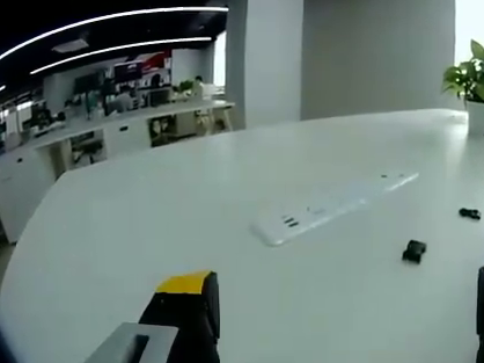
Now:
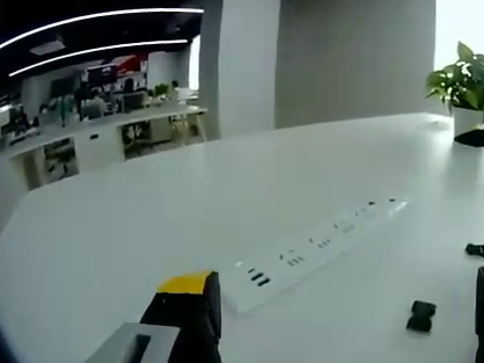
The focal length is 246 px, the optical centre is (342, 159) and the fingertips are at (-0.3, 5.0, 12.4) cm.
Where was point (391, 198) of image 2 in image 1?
[401, 174]
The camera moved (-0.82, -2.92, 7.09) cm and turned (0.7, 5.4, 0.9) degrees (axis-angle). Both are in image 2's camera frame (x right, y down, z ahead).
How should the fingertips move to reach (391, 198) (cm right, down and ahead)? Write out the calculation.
Match in image 1: (401, 174)
Lens distortion: small
With the camera's turn undone = (401, 174) rotated by (-0.7, -5.4, -0.9) degrees = (377, 176)
Disparity in y = 176 - 198 = -22 px
Pixels from centre = 176 - 159 = 17 px
Depth = (focal length × move down - pixels from centre × move ahead) / disparity = (246 × (-2.92) - 17 × 7.09) / (-22) = (-718.32 - 120.53) / (-22) = -838.85 / (-22) = 38.1 cm
Right of the camera ≈ 7.9 cm
Down from the camera ≈ 6.3 cm
From the fingertips = (right, down, depth) - fingertips = (7.9, 6.3, 38.1) - (-0.3, 5.0, 12.4) = (8.2, 1.3, 25.7) cm
Between the fingers? no
